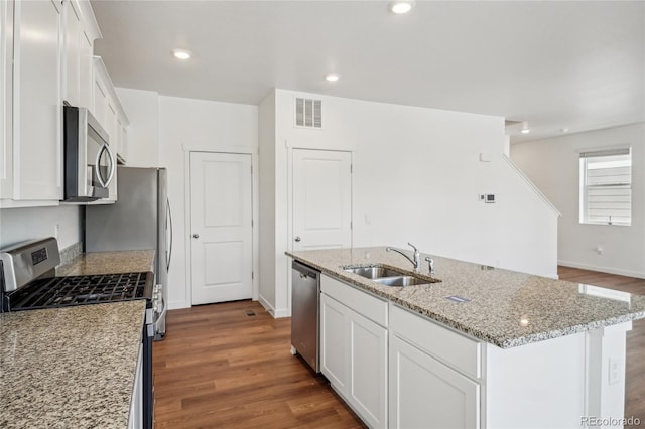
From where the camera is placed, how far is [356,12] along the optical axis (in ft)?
8.41

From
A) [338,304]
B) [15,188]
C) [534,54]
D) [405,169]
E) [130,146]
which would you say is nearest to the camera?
[15,188]

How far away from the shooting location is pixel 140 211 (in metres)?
3.51

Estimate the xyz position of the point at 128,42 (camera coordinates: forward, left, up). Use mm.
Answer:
(3020, 1581, 1400)

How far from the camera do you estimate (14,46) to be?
1.05m

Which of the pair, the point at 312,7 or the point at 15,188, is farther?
the point at 312,7

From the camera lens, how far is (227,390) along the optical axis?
8.65 ft

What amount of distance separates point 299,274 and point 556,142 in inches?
273

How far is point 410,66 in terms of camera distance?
3.61 meters

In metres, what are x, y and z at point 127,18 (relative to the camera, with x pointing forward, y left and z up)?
(2.63, 1.38, 1.39)

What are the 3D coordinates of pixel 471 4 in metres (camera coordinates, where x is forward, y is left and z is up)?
(2.47, -0.99, 1.40)

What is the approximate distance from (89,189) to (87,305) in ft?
1.63

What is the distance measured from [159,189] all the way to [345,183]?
2.18m

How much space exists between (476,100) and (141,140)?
4168 millimetres

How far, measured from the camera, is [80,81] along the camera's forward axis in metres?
1.81

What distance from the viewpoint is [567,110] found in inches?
213

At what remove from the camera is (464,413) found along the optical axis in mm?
1405

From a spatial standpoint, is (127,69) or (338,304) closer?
(338,304)

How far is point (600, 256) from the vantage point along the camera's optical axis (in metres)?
6.90

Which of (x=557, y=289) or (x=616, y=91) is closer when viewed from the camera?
(x=557, y=289)

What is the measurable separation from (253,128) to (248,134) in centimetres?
11

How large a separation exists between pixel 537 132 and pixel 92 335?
25.9ft

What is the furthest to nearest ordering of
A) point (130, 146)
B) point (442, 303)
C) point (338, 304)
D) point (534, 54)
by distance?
point (130, 146), point (534, 54), point (338, 304), point (442, 303)
